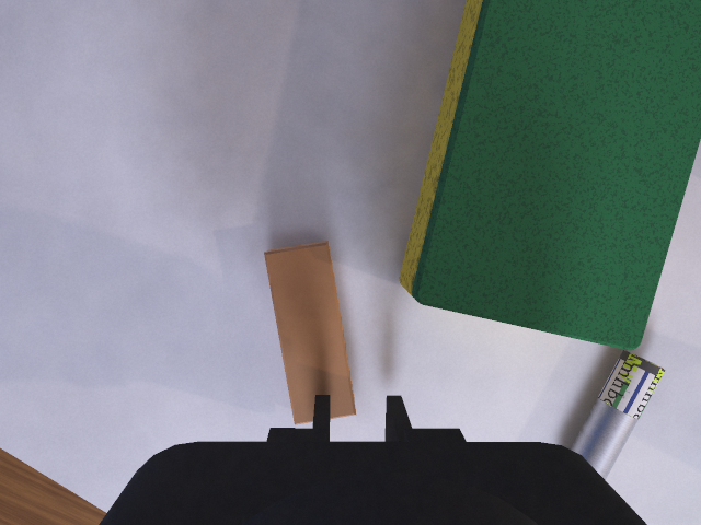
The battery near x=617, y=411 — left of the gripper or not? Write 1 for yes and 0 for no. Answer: 0
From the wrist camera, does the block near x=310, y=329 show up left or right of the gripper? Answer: left
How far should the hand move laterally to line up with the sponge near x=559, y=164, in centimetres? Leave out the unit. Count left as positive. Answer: -5.7
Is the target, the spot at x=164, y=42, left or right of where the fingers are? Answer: left
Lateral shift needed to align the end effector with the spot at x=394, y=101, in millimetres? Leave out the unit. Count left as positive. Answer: -14
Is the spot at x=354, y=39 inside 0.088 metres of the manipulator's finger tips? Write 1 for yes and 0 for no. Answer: 0
